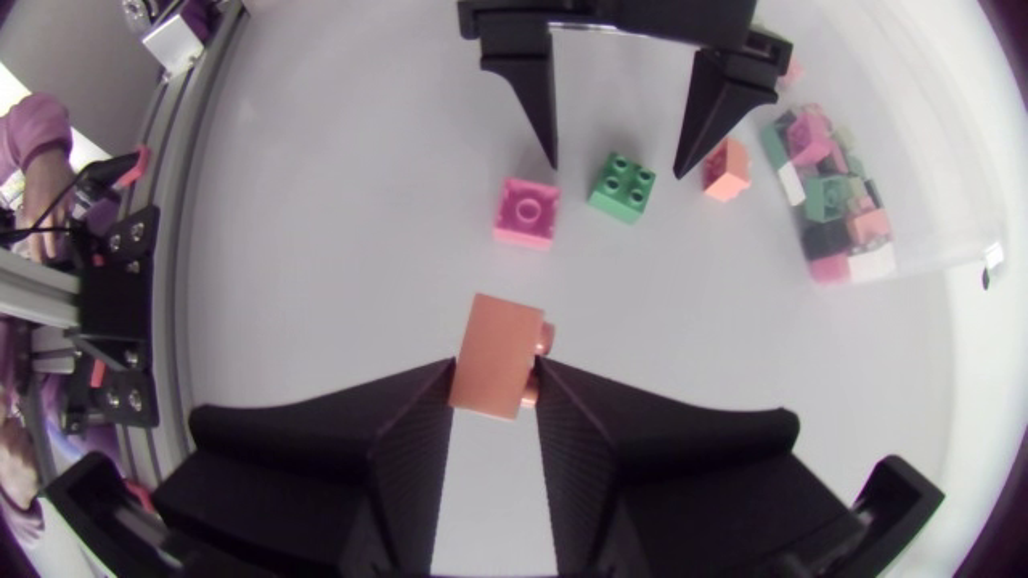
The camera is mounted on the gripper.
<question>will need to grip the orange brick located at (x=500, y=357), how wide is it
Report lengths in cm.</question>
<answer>About 2.1 cm.</answer>
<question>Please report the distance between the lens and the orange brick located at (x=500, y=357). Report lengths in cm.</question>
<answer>9.3 cm, roughly.</answer>
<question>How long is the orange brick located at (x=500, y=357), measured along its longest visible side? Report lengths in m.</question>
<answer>0.031 m, roughly.</answer>
